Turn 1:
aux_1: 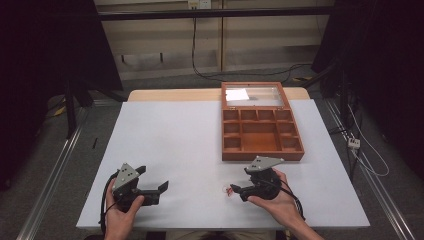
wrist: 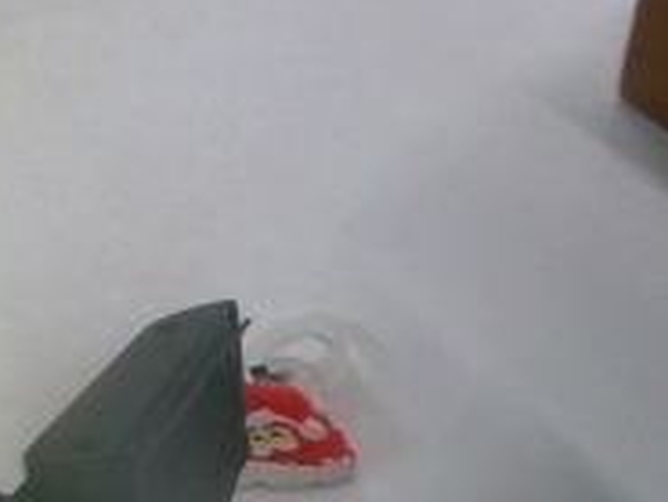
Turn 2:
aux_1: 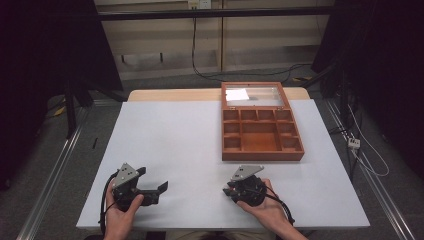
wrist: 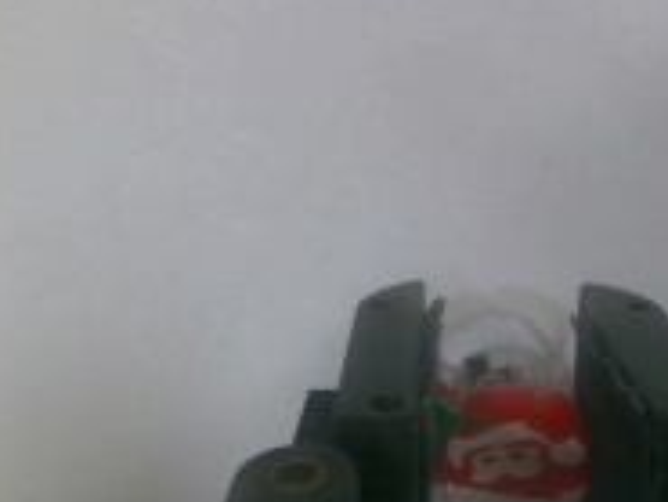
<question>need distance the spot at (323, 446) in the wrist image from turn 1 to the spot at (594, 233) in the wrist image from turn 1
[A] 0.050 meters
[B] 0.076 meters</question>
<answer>[B] 0.076 meters</answer>
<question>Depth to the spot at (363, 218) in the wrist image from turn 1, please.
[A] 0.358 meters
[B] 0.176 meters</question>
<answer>[B] 0.176 meters</answer>
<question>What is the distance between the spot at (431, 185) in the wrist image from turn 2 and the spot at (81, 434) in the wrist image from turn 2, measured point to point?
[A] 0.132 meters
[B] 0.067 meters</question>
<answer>[B] 0.067 meters</answer>
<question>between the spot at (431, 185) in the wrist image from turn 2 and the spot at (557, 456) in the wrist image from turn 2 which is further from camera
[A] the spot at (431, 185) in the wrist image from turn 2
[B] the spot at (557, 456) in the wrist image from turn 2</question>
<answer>[A] the spot at (431, 185) in the wrist image from turn 2</answer>
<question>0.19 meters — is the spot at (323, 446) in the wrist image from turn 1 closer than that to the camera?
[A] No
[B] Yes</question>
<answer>[B] Yes</answer>
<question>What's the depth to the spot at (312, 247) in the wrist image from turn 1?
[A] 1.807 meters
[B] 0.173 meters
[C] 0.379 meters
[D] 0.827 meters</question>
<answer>[B] 0.173 meters</answer>
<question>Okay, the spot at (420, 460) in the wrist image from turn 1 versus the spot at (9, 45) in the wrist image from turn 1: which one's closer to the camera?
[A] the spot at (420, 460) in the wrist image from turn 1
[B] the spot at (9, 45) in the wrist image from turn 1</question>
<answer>[A] the spot at (420, 460) in the wrist image from turn 1</answer>
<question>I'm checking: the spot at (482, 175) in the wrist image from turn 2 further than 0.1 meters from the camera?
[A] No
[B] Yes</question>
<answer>[B] Yes</answer>
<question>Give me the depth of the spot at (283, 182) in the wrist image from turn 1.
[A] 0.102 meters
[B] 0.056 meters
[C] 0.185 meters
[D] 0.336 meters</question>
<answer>[C] 0.185 meters</answer>
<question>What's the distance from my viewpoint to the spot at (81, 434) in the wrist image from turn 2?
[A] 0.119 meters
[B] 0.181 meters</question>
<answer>[A] 0.119 meters</answer>
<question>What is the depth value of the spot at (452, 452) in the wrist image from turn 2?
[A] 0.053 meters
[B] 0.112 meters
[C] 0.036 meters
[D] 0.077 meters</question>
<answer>[D] 0.077 meters</answer>
